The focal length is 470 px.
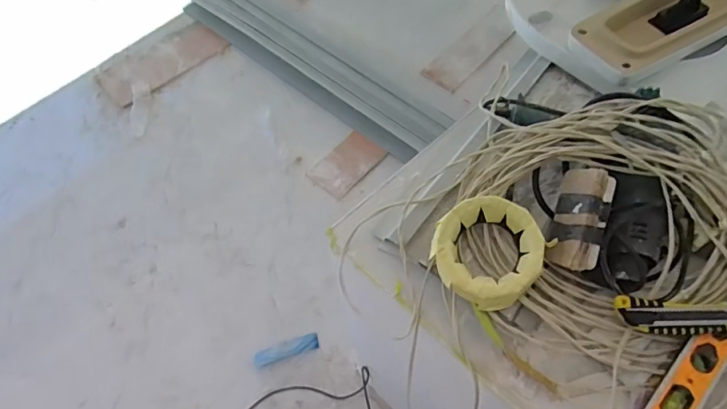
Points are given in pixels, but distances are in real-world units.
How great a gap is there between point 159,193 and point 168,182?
0.184ft

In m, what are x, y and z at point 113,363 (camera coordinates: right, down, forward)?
(-0.730, 0.466, 1.378)

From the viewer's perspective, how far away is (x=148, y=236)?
5.278ft

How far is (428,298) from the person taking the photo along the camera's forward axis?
1.924 ft

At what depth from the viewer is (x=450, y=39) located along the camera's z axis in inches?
74.06

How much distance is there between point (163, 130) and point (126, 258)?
1.875ft

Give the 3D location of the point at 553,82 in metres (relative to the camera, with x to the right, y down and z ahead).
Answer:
(0.291, -0.187, 0.723)

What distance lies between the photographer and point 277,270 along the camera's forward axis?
152.2 cm

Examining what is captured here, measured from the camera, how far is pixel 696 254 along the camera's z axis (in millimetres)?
545

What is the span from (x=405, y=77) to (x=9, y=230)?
1548 mm

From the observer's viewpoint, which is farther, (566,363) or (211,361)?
(211,361)

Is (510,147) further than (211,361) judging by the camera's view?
No

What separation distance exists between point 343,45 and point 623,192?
1.589m

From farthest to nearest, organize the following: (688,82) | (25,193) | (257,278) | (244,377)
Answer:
(25,193) → (257,278) → (244,377) → (688,82)

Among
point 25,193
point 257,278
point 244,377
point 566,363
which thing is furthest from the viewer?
point 25,193

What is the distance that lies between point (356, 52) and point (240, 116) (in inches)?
21.20

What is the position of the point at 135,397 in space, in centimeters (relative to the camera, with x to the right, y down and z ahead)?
(-64.5, 54.6, 133.4)

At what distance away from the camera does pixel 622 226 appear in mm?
534

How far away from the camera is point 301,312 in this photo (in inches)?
56.40

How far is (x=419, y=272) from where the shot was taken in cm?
59.2

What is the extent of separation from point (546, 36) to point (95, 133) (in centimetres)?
175.5

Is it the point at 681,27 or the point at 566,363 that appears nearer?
the point at 566,363

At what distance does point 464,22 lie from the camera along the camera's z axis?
1858mm
